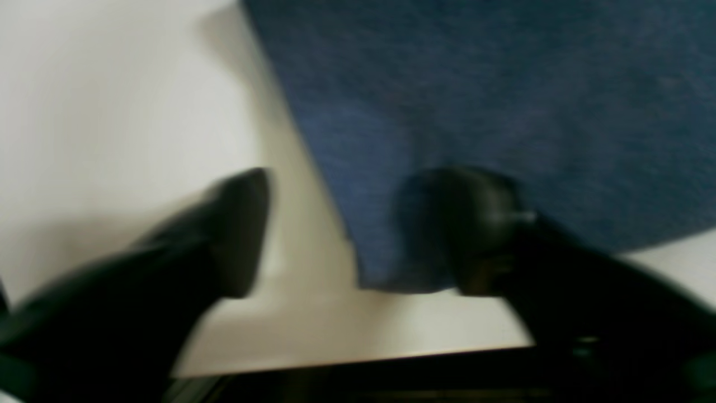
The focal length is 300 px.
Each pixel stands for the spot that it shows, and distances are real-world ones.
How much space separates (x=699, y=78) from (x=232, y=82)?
16.8 centimetres

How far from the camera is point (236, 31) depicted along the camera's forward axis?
0.401 feet

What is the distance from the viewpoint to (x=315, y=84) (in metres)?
0.110

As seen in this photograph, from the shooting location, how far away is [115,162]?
159 millimetres

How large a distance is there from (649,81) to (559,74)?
0.028m

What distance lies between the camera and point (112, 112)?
15.2cm

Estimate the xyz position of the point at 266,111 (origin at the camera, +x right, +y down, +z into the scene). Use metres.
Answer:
(-0.041, -0.039, 0.127)

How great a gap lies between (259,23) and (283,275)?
0.342ft

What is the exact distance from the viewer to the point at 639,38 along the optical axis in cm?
9.7

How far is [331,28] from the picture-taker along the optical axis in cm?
10.6

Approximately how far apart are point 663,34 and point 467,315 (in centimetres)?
11.8

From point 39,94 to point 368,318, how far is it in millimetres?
214

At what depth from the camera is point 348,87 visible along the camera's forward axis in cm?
11.0

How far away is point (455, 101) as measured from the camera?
109 mm

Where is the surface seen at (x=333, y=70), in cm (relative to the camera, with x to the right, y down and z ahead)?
(-1.1, -4.8, 10.9)

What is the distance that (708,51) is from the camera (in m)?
0.094

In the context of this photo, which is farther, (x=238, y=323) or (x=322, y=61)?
(x=238, y=323)

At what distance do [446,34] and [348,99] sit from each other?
4.0cm

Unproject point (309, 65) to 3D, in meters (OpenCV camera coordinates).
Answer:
(-0.020, -0.050, 0.109)

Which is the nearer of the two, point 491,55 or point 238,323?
point 491,55

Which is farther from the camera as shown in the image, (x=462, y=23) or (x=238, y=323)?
(x=238, y=323)
